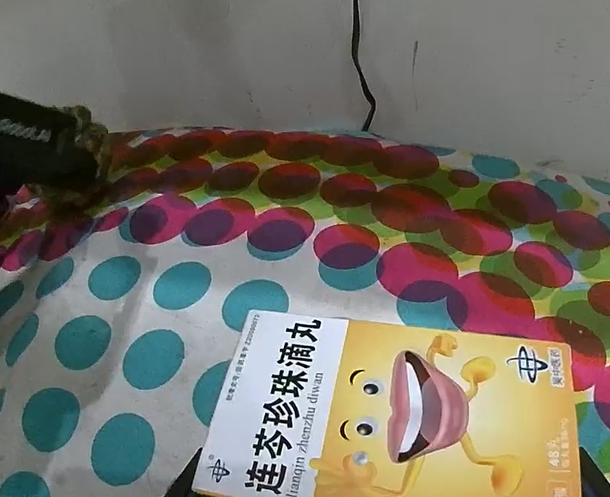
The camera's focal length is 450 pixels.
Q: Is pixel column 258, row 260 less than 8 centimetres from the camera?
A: No.
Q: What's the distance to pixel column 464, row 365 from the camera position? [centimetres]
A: About 9.6 centimetres from the camera.
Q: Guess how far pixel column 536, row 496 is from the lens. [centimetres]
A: I'd estimate 7.1 centimetres.
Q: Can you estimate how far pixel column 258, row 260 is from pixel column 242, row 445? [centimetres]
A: Looks like 9.3 centimetres.
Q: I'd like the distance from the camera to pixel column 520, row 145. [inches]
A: It's roughly 8.3 inches from the lens.
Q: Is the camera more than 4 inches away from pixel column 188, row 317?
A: Yes.
